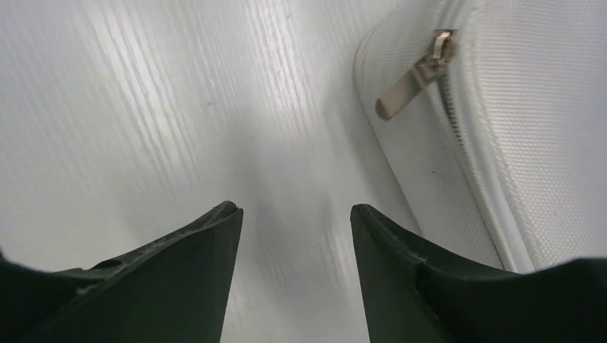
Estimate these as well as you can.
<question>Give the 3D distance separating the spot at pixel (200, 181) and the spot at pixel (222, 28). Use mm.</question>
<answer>92 millimeters</answer>
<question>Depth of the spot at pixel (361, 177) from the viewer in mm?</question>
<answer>203 millimeters</answer>
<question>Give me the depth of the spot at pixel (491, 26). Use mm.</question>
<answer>109 millimeters</answer>
